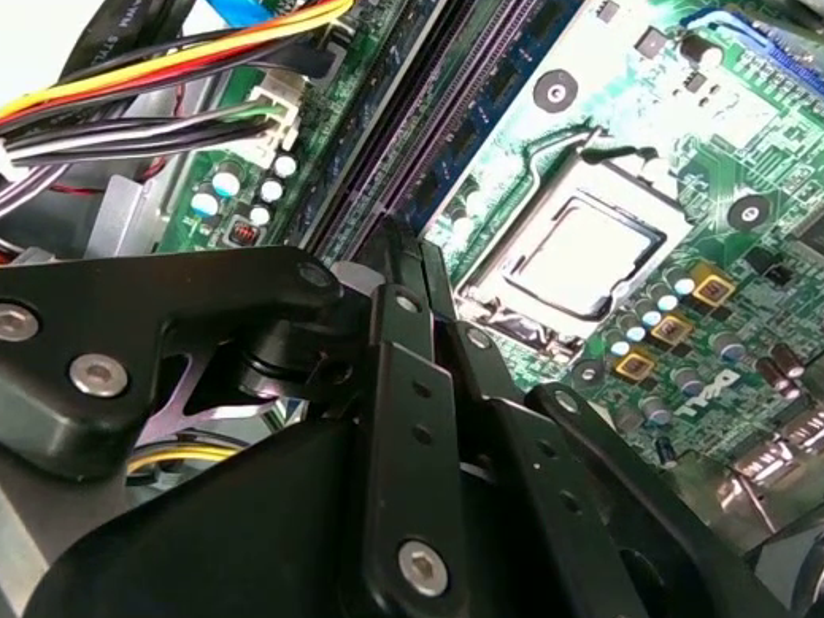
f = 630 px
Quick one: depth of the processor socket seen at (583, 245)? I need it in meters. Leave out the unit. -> 0.194
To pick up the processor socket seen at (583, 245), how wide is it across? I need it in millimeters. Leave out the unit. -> 65
